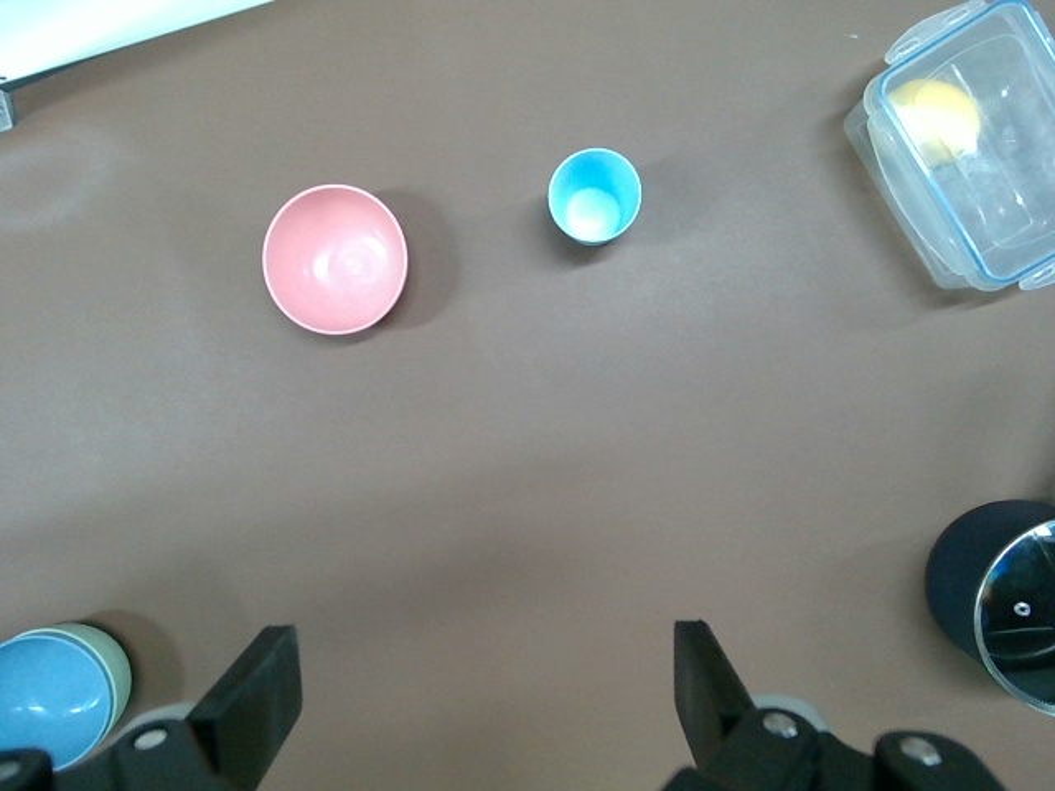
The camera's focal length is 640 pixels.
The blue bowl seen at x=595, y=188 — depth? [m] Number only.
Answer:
0.595
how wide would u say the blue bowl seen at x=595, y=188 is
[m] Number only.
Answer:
0.080
